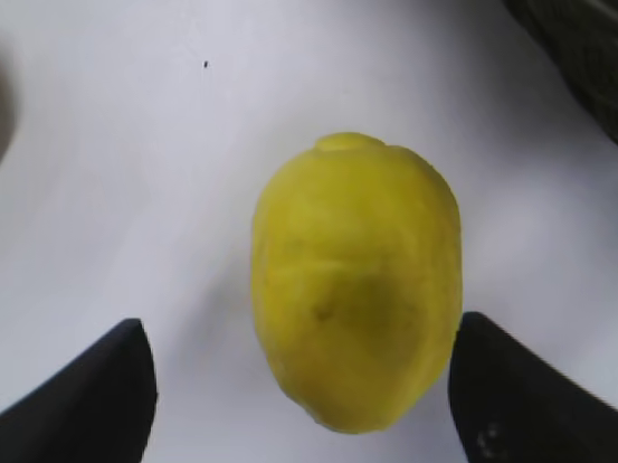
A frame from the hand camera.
**What is the small oval yellow lemon's position relative to the fingertips, in the tool frame?**
Right by 1.2 centimeters, up by 1.2 centimeters and forward by 1.5 centimeters.

